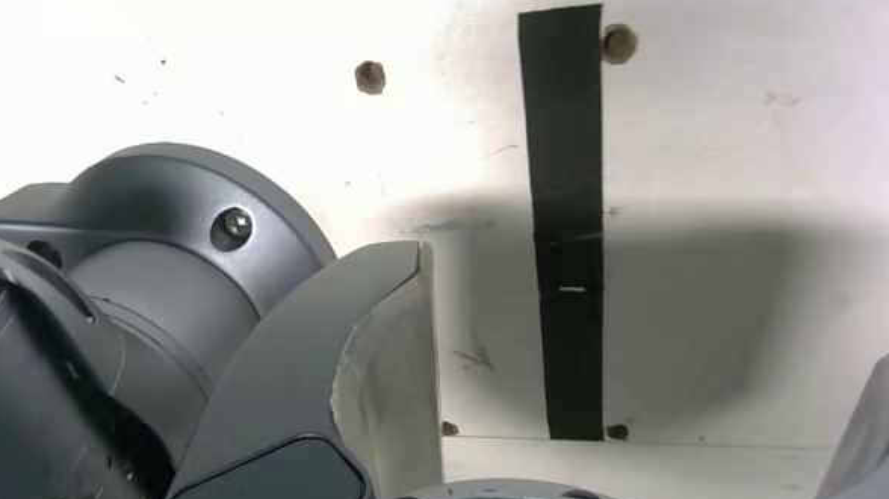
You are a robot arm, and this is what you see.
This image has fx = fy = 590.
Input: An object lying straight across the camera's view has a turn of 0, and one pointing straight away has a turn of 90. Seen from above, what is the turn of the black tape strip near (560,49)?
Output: 81°
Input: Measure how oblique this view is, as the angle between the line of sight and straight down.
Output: 31°
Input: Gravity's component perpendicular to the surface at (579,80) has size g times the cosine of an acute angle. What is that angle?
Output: 0°
